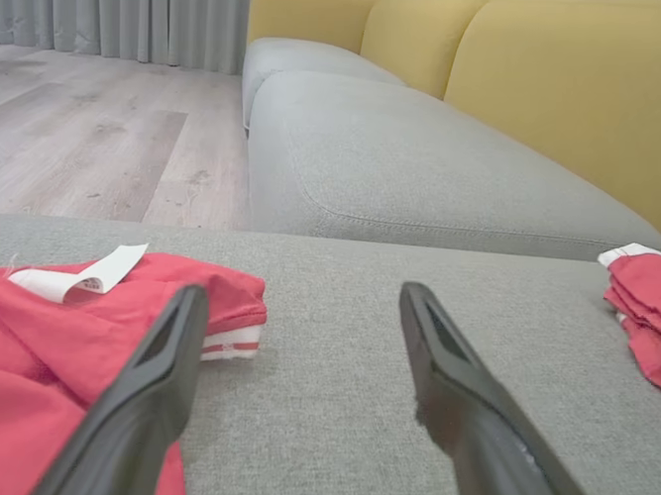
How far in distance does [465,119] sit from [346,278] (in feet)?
3.103

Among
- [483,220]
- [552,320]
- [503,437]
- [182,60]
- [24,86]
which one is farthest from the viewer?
[182,60]

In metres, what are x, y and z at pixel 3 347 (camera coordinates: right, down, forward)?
(-0.121, 0.037, 0.169)

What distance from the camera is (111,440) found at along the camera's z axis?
0.067 meters

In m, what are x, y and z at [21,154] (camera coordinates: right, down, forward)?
(-0.944, -0.284, 1.422)

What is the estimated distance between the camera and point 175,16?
3.219m

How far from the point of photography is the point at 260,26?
8.637ft

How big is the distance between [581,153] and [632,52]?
0.624 ft

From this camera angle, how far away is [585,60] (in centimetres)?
99.6

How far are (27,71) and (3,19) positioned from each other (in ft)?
3.089

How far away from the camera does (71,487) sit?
6.0 centimetres

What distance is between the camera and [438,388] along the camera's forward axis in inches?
3.37

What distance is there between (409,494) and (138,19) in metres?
3.644

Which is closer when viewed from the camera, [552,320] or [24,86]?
[552,320]

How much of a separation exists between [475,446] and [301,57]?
186.1 centimetres

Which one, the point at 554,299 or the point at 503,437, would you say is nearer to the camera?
the point at 503,437

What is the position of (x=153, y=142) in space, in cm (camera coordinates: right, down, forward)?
(-64.9, -38.6, 174.5)

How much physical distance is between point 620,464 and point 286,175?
0.565 metres

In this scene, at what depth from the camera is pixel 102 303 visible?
0.634 feet

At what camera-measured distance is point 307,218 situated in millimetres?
593

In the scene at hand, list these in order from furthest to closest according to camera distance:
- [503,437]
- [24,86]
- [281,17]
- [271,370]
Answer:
1. [281,17]
2. [24,86]
3. [271,370]
4. [503,437]

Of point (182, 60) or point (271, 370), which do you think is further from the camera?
point (182, 60)

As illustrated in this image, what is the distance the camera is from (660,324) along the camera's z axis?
0.297m
